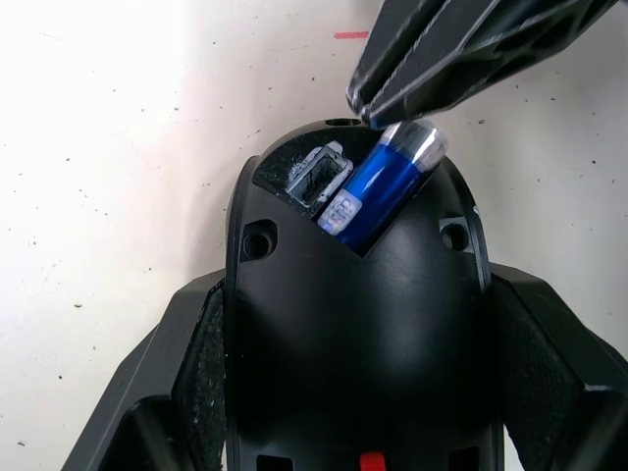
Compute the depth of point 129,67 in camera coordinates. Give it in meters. 0.120 meters
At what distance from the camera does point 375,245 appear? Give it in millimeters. 80 millimeters
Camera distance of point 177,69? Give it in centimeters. 11.9 centimeters
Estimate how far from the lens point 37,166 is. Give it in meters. 0.112 meters
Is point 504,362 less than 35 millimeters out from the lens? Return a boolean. false
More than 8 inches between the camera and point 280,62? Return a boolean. false
